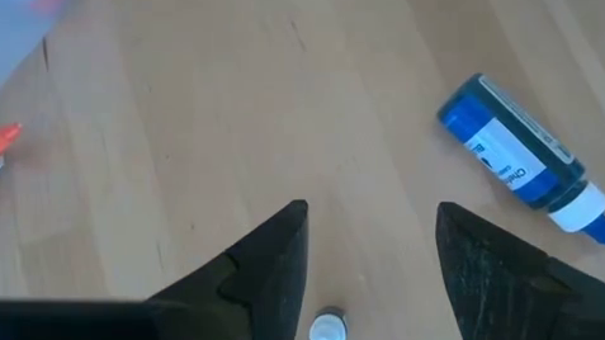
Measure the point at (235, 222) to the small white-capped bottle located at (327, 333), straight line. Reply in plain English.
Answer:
Around 8.6cm, point to point.
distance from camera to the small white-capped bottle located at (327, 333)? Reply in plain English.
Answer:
The camera is 20.4cm from the small white-capped bottle located at (327, 333).
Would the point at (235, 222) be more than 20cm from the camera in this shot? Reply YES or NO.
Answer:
YES
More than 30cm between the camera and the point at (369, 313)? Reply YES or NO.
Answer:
NO
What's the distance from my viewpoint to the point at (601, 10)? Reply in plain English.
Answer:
The camera is 24.1cm from the point at (601, 10).
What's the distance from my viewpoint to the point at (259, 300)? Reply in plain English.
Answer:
Depth: 6.7cm.
